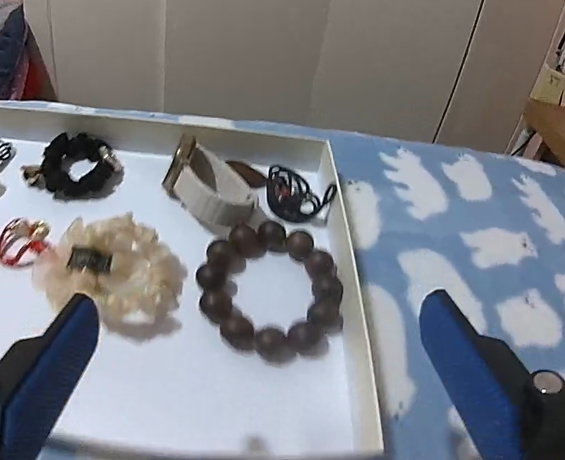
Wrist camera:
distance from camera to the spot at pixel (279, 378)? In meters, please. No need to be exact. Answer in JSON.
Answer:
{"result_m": 0.23}
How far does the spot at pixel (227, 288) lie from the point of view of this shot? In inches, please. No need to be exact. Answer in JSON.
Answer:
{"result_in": 10}
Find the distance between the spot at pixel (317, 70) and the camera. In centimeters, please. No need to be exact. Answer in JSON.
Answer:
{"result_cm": 105}
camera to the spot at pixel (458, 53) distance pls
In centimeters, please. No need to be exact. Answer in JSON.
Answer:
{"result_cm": 101}
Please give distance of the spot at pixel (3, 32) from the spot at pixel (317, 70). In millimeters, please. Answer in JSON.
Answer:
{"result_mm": 849}
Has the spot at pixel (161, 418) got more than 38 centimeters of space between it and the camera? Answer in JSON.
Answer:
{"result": false}
